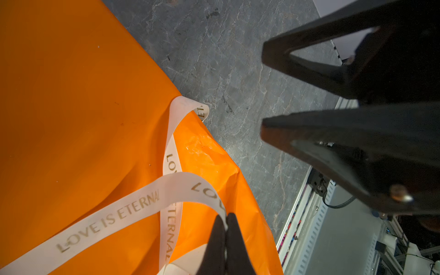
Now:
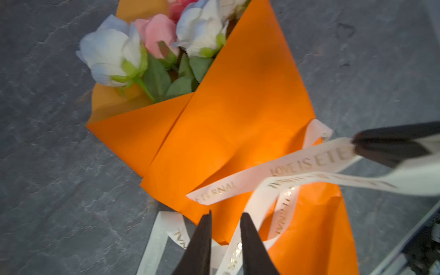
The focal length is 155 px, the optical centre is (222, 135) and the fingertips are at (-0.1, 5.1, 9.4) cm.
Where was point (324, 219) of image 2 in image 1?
[225, 205]
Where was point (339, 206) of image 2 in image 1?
[238, 184]
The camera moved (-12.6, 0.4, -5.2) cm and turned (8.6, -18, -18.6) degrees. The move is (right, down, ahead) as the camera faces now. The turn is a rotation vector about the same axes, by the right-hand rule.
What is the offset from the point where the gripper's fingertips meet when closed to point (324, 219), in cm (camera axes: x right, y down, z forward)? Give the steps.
Same point in image 1: (225, 205)
Lens distortion: small
Corrected for the turn = (225, 205) rotated by (-8.6, 18, 18.6) degrees = (247, 243)
Disparity in x = 247 - 324 = -77 px
Pixels from centre = 247 - 222 = 25 px
Depth = (focal length * move right - pixels from centre * move ahead) / disparity = (155 * (-12.6) - 25 * (-5.2)) / (-77) = (-1953 - (-130)) / (-77) = -1823 / (-77) = 23.7 cm
Right of the camera ≈ 15.6 cm
Down from the camera ≈ 12.1 cm
Offset = (right, down, depth) - fingertips = (15.6, 12.1, 23.7) - (-0.1, 5.1, 9.4) = (15.7, 7.0, 14.3) cm
Between the fingers? no
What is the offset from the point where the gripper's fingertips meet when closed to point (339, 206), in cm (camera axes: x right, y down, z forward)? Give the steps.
Same point in image 1: (238, 184)
Lens distortion: small
Corrected for the turn = (238, 184) rotated by (-8.6, 18, 18.6) degrees = (269, 227)
Disparity in x = 269 - 339 = -70 px
Pixels from centre = 269 - 222 = 47 px
Depth = (focal length * move right - pixels from centre * move ahead) / disparity = (155 * (-12.6) - 47 * (-5.2)) / (-70) = (-1953 - (-244.4)) / (-70) = -1708.6 / (-70) = 24.4 cm
Right of the camera ≈ 18.5 cm
Down from the camera ≈ 10.4 cm
Offset = (right, down, depth) - fingertips = (18.5, 10.4, 24.4) - (-0.1, 5.1, 9.4) = (18.6, 5.3, 15.0) cm
Between the fingers? no
